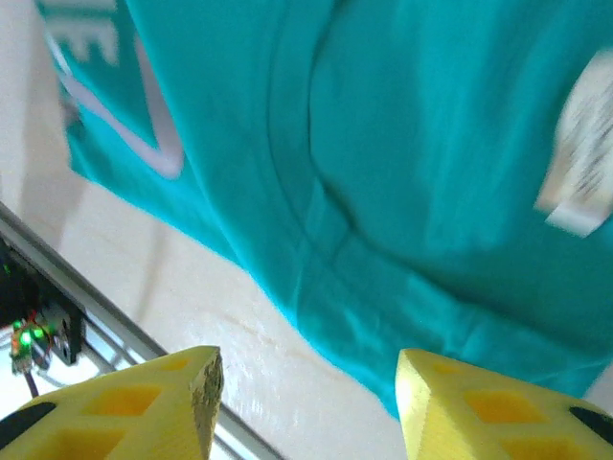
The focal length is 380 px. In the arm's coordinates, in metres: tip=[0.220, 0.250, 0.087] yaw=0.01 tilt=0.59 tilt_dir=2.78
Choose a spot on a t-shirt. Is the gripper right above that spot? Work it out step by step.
T-shirt: pixel (402, 144)
Where the gripper would land: (394, 283)
Error right in the image ≈ -0.001 m
Error up in the image ≈ 0.052 m
Image right, in the arm's axes = (cos(yaw), sin(yaw)) = (cos(0.01), sin(0.01)) = (1.000, 0.010)
Image up, in the arm's axes = (-sin(yaw), cos(yaw)) = (-0.010, 1.000)
Move = error right * image right + error up * image up = -0.001 * (1.000, 0.010) + 0.052 * (-0.010, 1.000) = (-0.002, 0.052) m
Target = tip + move = (0.220, 0.250) + (-0.002, 0.052) = (0.218, 0.302) m
Length of the move = sqrt((-0.002)^2 + 0.052^2) = 0.052 m
Lined up (within 0.02 m)? 0.052 >= 0.02, so no
